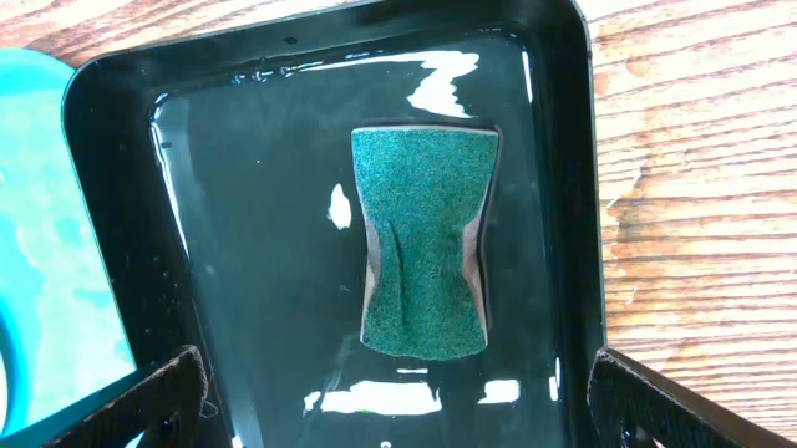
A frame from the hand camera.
1. Suppose someone pokes the black tray near (212, 118) so it slides left in the picture; does it go toward the centre or away from the centre of the frame?
A. toward the centre
B. away from the centre
B
2. If the black tray near (212, 118) gets towed away from the middle of the image, which side goes last, left or right?
A. right
B. left
A
